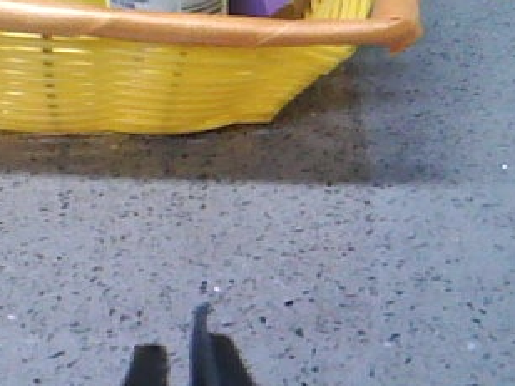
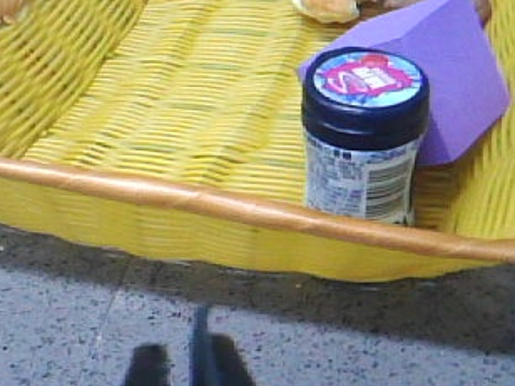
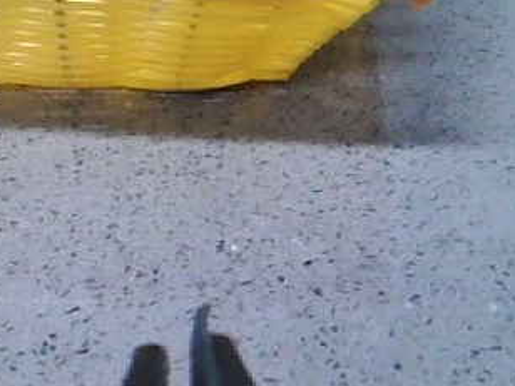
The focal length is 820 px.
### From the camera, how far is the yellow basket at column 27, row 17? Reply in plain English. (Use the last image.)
From where the picture was taken, the yellow basket at column 27, row 17 is about 24.4cm away.

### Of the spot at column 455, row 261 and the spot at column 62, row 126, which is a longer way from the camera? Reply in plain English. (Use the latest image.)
Of the pair the spot at column 455, row 261 and the spot at column 62, row 126, the one farther out is the spot at column 62, row 126.

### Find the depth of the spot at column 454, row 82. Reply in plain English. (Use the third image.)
In camera coordinates, the spot at column 454, row 82 has a depth of 30.6cm.

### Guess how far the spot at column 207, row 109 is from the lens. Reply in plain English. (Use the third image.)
The picture puts the spot at column 207, row 109 at a depth of 28.4cm.

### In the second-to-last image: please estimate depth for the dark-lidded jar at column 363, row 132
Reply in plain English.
The z-distance from the camera to the dark-lidded jar at column 363, row 132 is 30.9cm.

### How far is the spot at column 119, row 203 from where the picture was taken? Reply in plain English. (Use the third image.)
The camera is separated from the spot at column 119, row 203 by 23.8cm.

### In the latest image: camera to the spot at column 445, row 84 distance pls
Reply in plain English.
The picture puts the spot at column 445, row 84 at a depth of 30.5cm.

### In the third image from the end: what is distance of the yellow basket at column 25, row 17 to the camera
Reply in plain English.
The z-distance from the camera to the yellow basket at column 25, row 17 is 23.0cm.

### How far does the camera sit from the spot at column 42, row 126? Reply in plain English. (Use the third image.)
The picture puts the spot at column 42, row 126 at a depth of 27.1cm.

